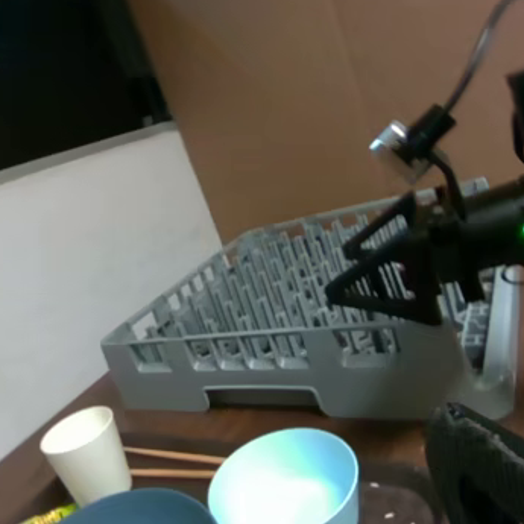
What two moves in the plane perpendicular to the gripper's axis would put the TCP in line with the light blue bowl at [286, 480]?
0.08 m to the right / 0.30 m down
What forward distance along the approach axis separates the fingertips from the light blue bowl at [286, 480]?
0.23 m
